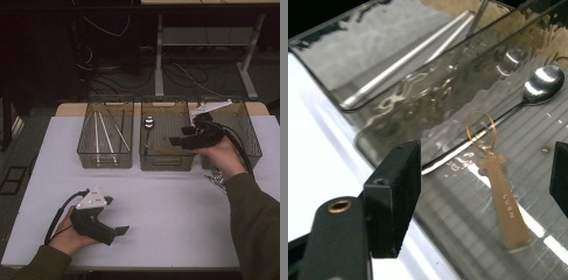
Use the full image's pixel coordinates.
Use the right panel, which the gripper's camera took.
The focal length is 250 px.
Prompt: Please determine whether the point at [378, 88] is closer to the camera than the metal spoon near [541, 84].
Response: No.

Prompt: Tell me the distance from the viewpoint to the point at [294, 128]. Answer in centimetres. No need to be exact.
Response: Around 33 centimetres.

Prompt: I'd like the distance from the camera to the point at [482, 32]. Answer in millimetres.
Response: Around 234 millimetres.

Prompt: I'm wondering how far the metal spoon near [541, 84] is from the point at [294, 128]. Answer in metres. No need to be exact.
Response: Around 0.29 metres.

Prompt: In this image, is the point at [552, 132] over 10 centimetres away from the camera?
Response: Yes.

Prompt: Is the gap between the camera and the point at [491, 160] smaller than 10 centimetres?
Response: No.

